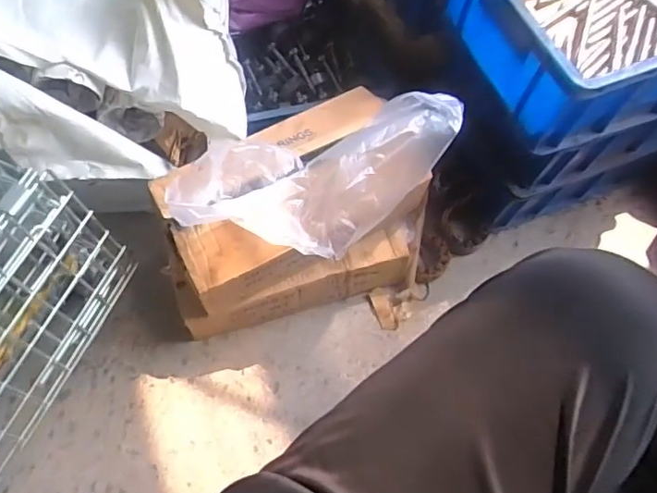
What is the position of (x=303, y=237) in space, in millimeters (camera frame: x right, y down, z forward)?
(-33, -12, 665)

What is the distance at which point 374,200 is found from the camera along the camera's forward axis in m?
0.674

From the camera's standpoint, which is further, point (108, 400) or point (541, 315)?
point (108, 400)

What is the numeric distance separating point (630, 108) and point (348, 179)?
0.383 m

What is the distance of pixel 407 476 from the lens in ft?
1.407

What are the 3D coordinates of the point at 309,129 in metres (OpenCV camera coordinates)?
(-0.030, -0.176, 0.791)

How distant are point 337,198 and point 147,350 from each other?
1.449 ft

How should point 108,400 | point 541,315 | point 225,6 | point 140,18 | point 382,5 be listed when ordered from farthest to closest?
point 382,5 > point 108,400 > point 225,6 > point 140,18 > point 541,315

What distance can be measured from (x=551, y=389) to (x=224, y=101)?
0.579 m

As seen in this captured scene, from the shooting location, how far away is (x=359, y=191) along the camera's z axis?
0.687 metres

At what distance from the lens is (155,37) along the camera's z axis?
2.105ft

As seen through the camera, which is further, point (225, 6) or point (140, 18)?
point (225, 6)

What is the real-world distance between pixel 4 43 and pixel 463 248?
0.780 m

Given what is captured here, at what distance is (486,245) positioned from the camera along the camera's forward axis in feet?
3.340

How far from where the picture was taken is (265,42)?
101.2cm

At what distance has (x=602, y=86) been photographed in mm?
620

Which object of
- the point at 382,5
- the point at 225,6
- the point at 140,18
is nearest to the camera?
the point at 140,18

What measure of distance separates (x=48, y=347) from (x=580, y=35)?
0.901 m

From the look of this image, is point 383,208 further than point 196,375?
No

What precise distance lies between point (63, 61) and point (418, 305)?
0.663 meters

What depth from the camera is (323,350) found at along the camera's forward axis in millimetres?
916

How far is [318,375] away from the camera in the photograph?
0.903m

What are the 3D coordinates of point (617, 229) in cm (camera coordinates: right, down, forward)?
(51.7, -3.4, 104.1)
